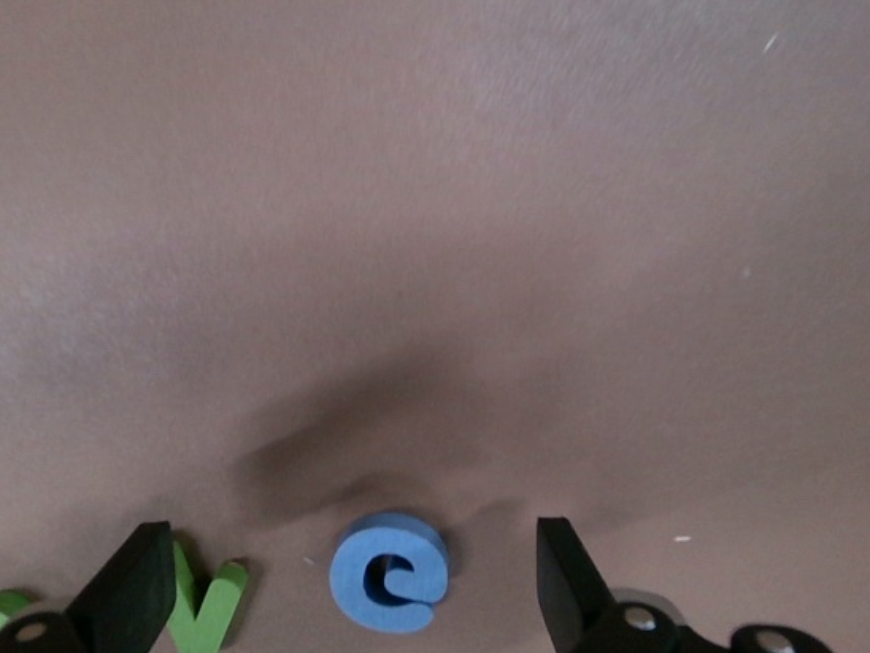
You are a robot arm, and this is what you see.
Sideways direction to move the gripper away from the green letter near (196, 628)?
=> right
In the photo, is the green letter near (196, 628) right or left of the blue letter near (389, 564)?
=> left
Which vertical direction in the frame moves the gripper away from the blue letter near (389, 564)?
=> up
